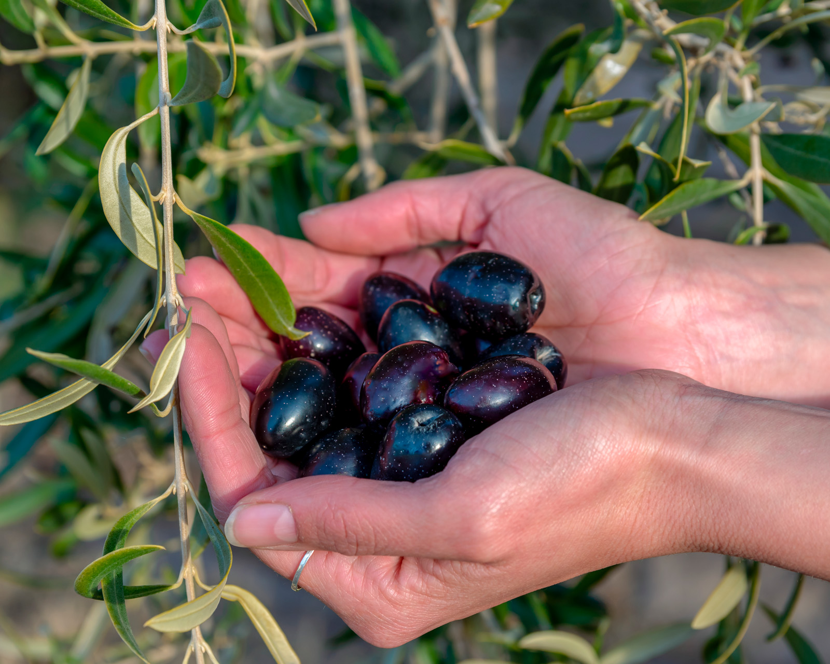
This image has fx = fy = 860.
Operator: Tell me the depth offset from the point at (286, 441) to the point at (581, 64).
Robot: 4.4 centimeters
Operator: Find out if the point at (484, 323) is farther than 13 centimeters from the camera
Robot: Yes
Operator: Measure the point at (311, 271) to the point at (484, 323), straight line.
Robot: 6.0 centimeters
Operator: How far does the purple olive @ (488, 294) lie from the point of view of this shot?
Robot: 21.5 centimeters
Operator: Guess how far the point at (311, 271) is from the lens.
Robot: 25.2 centimeters
